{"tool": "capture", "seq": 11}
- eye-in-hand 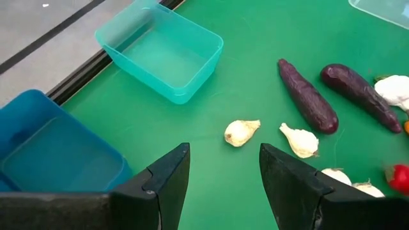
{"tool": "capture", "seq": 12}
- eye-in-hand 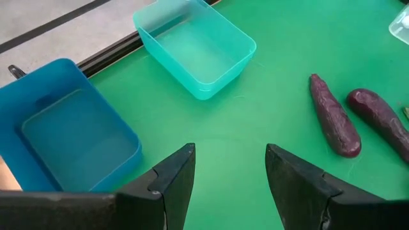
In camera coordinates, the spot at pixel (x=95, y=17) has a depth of 1372 mm.
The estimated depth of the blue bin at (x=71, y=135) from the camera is 302 mm.
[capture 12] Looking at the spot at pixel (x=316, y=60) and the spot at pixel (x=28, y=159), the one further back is the spot at pixel (x=316, y=60).
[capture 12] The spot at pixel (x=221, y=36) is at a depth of 386 mm.
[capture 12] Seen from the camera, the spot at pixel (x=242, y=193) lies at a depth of 299 mm.
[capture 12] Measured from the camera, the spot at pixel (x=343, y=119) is 329 mm away.
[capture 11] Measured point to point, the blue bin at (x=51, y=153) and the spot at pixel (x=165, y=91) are 190 mm apart.
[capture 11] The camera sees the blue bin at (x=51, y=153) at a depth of 303 mm.
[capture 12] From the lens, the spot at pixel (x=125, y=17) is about 1397 mm away.
